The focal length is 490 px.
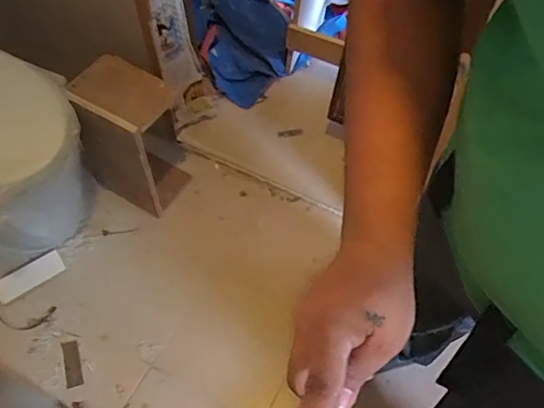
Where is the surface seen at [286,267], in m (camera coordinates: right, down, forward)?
(0.039, 0.175, 1.371)

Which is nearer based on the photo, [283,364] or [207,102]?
[283,364]

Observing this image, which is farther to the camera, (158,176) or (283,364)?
(158,176)

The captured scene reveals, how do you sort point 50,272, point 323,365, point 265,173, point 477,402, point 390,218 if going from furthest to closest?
point 265,173
point 50,272
point 477,402
point 390,218
point 323,365

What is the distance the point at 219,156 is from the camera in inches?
60.02

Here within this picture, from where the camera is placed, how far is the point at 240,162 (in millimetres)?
1516

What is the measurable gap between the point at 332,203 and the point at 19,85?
87.8 cm

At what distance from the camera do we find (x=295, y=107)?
160.2 centimetres

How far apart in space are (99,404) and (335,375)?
1.017 metres

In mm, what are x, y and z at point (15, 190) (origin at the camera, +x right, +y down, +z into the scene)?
(-532, -28, 989)

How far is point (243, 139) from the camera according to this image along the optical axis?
1.561m

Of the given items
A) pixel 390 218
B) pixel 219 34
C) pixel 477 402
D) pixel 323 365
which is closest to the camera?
pixel 323 365

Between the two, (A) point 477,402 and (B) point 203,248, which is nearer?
(A) point 477,402

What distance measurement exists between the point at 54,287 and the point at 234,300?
496mm

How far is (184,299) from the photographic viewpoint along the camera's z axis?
1312 millimetres

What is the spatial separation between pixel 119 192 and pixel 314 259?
59.8cm

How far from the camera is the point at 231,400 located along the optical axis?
1180 mm

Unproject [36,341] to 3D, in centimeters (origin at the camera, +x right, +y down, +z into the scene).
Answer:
(-60.3, 35.2, 122.4)

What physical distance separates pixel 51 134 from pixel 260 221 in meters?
0.624

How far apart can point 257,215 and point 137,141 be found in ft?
1.501

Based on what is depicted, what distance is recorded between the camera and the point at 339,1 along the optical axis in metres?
1.763

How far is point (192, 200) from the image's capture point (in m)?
1.451

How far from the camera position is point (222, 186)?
4.815 feet
